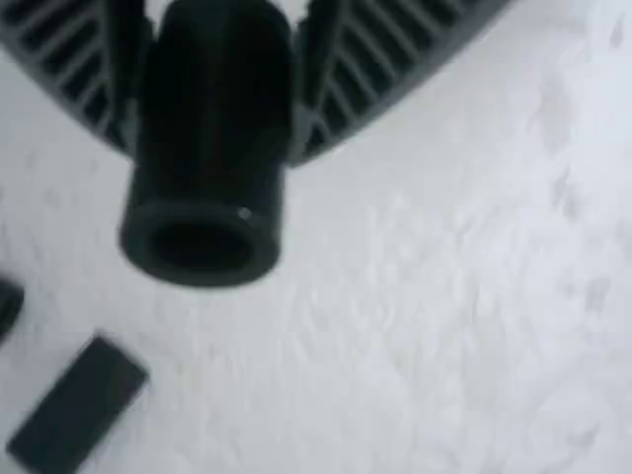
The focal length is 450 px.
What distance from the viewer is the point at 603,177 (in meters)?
0.243

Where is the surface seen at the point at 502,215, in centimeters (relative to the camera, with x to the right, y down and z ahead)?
(10.7, -0.8, 25.1)

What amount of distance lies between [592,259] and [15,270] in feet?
1.104

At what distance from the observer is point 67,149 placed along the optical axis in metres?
0.252

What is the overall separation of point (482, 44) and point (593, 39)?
0.182 feet

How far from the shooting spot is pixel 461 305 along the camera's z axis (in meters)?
0.263

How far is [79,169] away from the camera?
0.833ft

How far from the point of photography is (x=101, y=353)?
27.5cm

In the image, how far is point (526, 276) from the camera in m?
0.258

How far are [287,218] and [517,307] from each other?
0.143 metres

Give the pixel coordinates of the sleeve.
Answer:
(202, 227)

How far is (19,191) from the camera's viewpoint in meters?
0.258

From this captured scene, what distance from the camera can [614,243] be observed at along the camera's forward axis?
25.1cm

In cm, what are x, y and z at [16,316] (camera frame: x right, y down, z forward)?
(-18.0, 5.3, 27.6)

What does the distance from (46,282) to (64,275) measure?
0.013 meters
